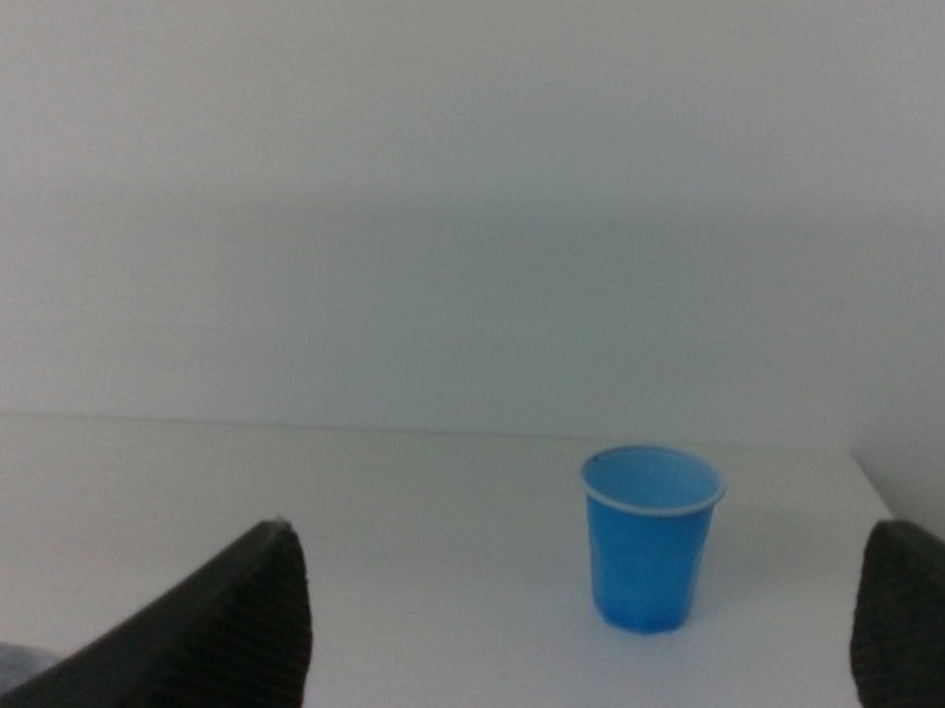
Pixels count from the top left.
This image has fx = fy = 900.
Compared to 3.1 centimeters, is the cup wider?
yes

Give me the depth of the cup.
46.5 centimeters

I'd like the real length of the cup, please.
9.2 centimeters

